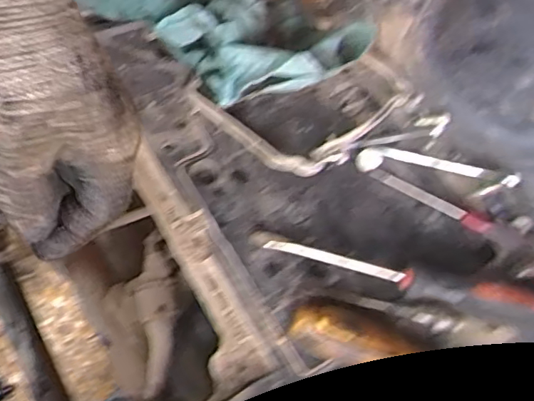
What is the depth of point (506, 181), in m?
0.39
